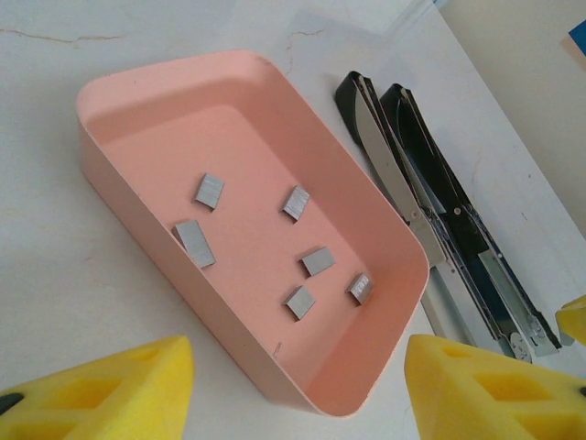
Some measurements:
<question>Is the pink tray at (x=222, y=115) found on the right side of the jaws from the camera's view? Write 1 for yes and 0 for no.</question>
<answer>0</answer>
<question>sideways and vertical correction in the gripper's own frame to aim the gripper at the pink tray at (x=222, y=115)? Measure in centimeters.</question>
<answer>Move the gripper 5.0 centimeters to the left and 3.1 centimeters up.</answer>
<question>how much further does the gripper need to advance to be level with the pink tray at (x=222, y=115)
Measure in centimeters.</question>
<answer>17.7 centimeters from the fingertips.</answer>
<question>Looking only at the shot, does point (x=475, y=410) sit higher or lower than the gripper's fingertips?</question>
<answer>In the shot, point (x=475, y=410) appears lower than the gripper's fingertips.</answer>
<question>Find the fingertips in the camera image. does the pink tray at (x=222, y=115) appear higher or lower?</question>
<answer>In the camera image, the pink tray at (x=222, y=115) appears higher than the fingertips.</answer>
